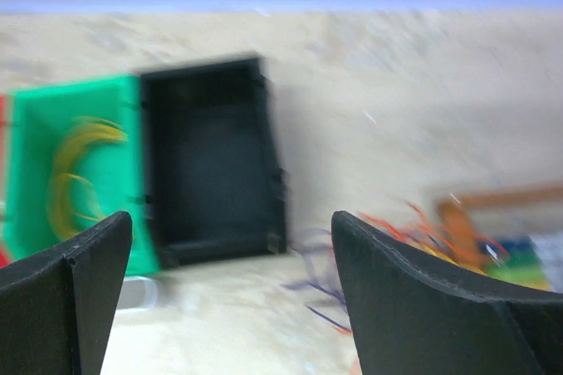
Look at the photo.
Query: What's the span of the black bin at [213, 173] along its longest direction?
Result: ~7.0 inches
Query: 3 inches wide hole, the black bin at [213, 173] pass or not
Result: No
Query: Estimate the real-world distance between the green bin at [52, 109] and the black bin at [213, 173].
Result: ~6.8 inches
